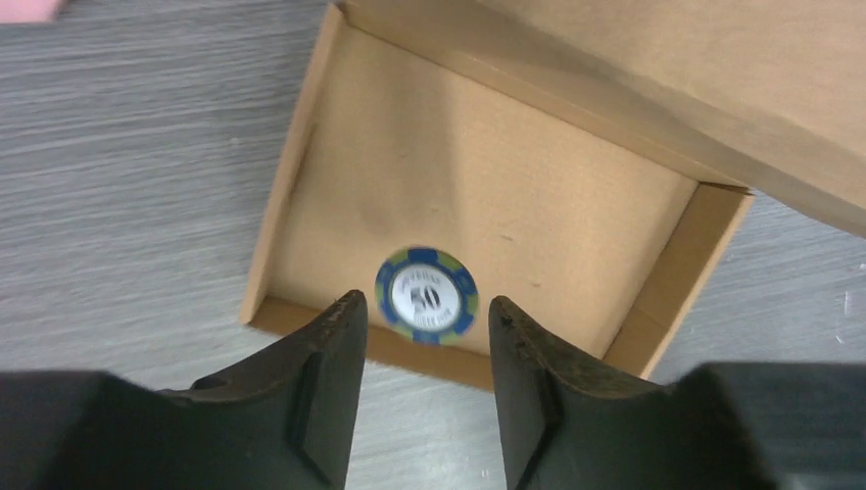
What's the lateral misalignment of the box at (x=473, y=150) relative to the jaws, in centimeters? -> Right by 2 centimeters
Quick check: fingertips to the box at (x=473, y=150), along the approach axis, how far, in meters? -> Around 0.08 meters
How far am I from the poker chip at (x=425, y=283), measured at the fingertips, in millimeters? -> Around 6 millimeters
